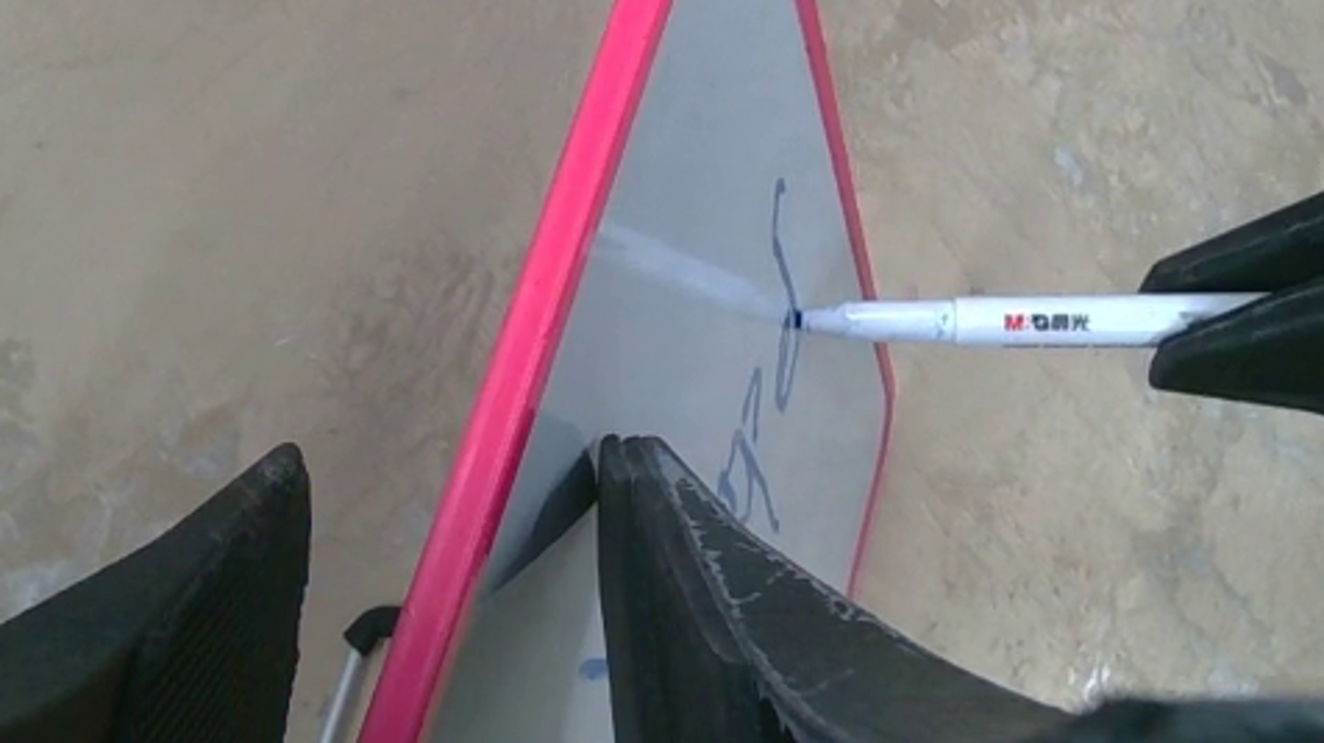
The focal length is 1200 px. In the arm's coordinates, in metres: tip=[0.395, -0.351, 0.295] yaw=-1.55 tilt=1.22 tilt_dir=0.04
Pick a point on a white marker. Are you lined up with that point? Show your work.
White marker: pixel (980, 321)
Spot straight below the gripper: (471, 460)
Error right in the picture ≈ 0.090 m
Error up in the picture ≈ 0.040 m
Picture right, in the arm's axes = (cos(yaw), sin(yaw)) = (cos(-1.55), sin(-1.55)) = (0.021, -1.000)
Picture up, in the arm's axes = (-sin(yaw), cos(yaw)) = (1.000, 0.021)
Move = error right × picture right + error up × picture up = 0.090 × (0.021, -1.000) + 0.040 × (1.000, 0.021) = (0.042, -0.089) m
Goal = tip + move = (0.395, -0.351) + (0.042, -0.089) = (0.437, -0.440) m
Length of the move = √(0.042² + (-0.089)²) = 0.098 m
Lined up (within 0.02 m)? 0.098 ≥ 0.02, so no
